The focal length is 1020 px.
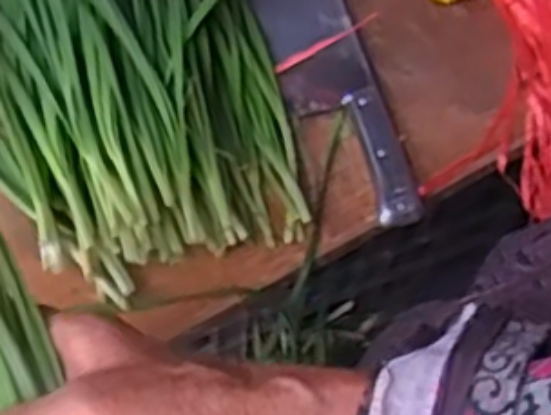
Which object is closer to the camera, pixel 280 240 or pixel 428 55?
pixel 280 240

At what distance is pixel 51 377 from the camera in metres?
0.396

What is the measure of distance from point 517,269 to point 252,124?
0.227 m

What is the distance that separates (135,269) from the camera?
2.165 ft

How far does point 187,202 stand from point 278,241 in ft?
0.226

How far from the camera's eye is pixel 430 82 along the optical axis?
0.757 m

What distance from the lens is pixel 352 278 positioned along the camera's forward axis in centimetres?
87.9

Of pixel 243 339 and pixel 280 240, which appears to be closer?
pixel 280 240

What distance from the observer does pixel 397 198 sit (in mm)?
682

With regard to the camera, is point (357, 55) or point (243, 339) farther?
point (243, 339)

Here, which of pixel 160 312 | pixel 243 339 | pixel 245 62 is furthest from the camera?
pixel 243 339

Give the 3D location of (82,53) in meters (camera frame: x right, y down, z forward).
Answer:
(-0.128, -0.102, 0.677)

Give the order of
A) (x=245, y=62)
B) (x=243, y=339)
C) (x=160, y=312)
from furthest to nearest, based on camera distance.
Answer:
(x=243, y=339)
(x=245, y=62)
(x=160, y=312)

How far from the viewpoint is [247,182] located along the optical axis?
69.4 cm

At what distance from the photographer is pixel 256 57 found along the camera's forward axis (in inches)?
29.12

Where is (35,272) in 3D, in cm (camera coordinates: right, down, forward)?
(-15.3, 4.1, 65.3)

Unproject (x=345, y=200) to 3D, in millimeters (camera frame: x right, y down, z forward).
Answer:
(48, -5, 699)

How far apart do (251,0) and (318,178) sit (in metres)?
0.160

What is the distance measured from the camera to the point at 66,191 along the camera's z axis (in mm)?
662

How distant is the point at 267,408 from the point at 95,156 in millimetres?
317

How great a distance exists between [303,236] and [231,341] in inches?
8.07

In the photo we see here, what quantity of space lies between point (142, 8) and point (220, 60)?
0.216ft

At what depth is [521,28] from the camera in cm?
77.0
